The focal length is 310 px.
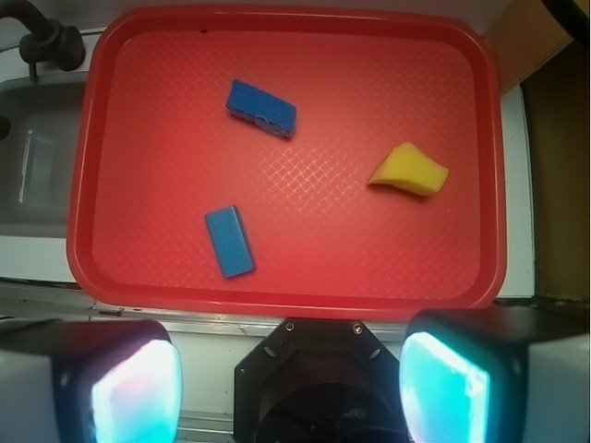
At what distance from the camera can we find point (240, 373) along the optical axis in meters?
0.243

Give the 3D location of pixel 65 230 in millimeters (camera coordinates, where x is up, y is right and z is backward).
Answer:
(-4, -220, -299)

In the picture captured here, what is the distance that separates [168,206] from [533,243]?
1.190 ft

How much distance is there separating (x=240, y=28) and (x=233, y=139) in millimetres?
122

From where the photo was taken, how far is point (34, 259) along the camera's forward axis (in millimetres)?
297

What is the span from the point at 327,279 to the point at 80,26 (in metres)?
0.384

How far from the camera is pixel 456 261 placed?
0.283 metres

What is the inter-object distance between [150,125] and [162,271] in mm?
147

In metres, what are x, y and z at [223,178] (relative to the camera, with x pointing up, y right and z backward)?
(0.046, -0.055, -0.296)

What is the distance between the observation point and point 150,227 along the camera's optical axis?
0.294 metres

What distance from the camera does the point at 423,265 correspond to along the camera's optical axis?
0.931ft

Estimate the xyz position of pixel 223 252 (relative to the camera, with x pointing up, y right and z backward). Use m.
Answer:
(-0.024, -0.053, -0.278)

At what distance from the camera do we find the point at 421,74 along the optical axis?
11.86 inches

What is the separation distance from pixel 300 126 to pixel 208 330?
21.5cm

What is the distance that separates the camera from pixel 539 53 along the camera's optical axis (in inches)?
9.12

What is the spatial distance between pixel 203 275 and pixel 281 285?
0.074 meters

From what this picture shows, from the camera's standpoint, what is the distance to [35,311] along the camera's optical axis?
29.0cm

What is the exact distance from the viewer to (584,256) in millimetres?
233
